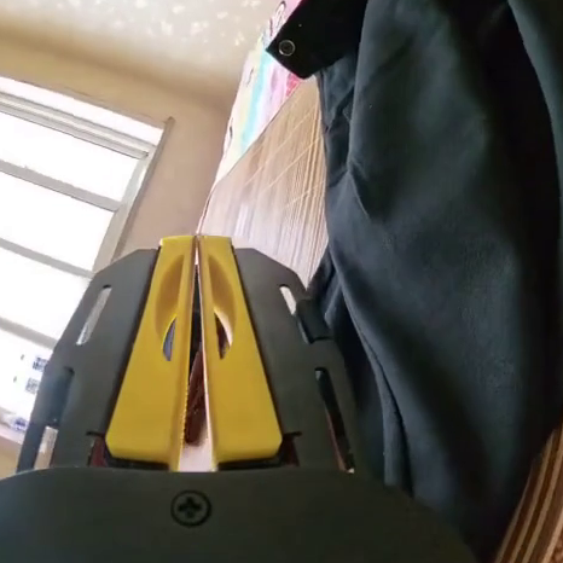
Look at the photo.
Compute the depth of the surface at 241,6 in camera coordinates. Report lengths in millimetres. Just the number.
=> 1206
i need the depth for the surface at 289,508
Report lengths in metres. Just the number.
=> 0.049
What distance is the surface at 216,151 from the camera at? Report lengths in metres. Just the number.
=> 1.836
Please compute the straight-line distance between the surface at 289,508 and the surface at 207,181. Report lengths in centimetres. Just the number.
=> 188.4
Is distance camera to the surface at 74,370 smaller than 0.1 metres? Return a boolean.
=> True
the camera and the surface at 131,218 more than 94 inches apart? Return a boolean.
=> False
